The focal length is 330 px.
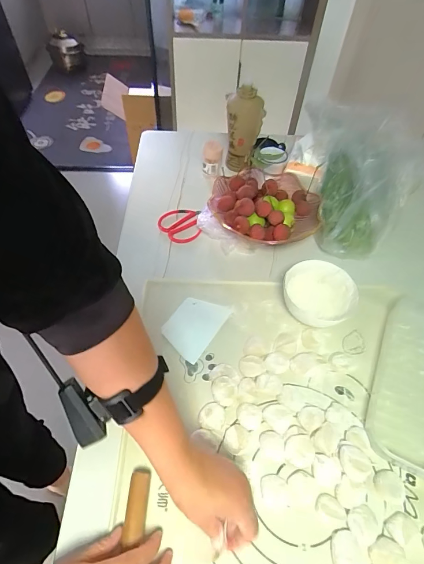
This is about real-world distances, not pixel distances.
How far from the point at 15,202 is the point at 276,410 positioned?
17.43 inches

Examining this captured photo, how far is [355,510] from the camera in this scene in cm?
44.2

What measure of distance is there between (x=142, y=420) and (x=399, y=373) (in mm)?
442

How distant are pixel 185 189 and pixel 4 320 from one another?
825 mm

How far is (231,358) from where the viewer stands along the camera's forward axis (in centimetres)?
56.9

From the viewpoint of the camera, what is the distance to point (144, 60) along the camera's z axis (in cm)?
224.7

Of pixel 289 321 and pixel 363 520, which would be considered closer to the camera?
pixel 363 520

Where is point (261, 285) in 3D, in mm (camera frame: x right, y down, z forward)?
(98, 6, 665)

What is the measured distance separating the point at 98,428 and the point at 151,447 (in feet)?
0.20

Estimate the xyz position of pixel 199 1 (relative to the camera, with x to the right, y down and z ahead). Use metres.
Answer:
(-0.051, -1.102, 1.312)

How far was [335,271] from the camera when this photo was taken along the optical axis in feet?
2.01

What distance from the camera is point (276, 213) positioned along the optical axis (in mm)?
684

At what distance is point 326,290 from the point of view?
62.5 centimetres

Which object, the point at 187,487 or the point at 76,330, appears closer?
the point at 76,330

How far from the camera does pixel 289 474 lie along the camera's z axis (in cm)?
46.5

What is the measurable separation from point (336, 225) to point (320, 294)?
17.4 cm

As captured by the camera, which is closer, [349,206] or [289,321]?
[289,321]

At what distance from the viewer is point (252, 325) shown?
0.61 meters

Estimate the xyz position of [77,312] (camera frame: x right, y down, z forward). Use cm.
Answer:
(-12.5, 2.8, 31.0)

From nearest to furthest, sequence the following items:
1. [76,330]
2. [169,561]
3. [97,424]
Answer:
[76,330] → [97,424] → [169,561]

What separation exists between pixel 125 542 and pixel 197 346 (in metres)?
0.28

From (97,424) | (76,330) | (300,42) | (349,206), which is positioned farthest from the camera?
(300,42)

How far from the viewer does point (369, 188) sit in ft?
2.24
